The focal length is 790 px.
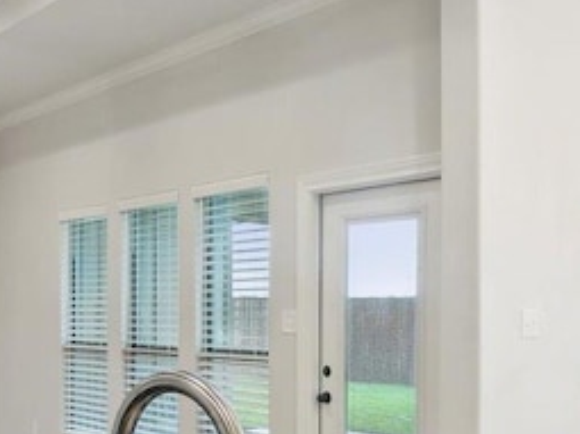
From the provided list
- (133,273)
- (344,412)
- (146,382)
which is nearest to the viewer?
(146,382)

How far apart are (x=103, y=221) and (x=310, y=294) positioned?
243 cm

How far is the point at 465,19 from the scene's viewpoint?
348cm

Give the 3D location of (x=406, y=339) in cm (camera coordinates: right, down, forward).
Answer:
(59, 62, 391)

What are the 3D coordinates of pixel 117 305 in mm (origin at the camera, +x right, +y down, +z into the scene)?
(-1263, 671, 5929)

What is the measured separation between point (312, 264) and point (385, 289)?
0.52 metres

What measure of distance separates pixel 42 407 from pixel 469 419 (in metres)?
4.50

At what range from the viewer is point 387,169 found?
156 inches

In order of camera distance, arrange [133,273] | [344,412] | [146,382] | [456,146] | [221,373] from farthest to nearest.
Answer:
1. [133,273]
2. [221,373]
3. [344,412]
4. [456,146]
5. [146,382]

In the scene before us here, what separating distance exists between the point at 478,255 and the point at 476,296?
175 mm

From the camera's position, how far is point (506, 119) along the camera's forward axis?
3.50m

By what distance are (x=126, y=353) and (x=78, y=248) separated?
111 cm

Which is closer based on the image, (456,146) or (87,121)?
(456,146)

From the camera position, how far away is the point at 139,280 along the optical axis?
5.85m

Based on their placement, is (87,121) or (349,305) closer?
(349,305)

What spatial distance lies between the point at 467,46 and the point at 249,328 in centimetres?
223

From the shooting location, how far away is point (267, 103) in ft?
15.5

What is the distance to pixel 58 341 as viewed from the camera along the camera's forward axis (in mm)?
6520

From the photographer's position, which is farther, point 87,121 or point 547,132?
point 87,121

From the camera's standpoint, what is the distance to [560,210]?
3.76 m

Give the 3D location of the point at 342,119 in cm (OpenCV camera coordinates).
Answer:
(29, -50, 424)

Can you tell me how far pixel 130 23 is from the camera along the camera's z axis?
5.01 meters

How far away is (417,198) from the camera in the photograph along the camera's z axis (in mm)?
3912
